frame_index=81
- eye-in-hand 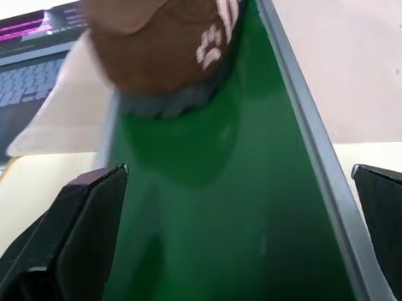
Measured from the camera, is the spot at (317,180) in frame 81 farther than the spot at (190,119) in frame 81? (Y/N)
N

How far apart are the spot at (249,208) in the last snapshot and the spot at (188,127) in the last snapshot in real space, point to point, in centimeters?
around 5.2 centimetres

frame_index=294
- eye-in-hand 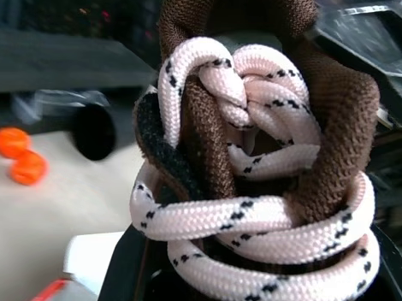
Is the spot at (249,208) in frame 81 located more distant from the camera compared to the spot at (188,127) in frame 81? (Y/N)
N

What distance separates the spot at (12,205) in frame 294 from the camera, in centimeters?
around 37.9 centimetres

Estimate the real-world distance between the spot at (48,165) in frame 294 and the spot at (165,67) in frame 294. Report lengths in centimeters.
around 44.0 centimetres

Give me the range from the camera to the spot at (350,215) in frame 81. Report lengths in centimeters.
around 10.3 centimetres

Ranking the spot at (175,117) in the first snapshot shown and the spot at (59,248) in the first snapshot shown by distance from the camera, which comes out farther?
the spot at (175,117) in the first snapshot shown

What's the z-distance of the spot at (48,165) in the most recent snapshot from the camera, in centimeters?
around 45.4 centimetres

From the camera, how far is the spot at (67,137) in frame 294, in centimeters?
around 51.9 centimetres

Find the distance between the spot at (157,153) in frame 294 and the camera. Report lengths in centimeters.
around 6.1 centimetres

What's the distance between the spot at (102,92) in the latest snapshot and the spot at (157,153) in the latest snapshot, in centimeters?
around 45.5 centimetres

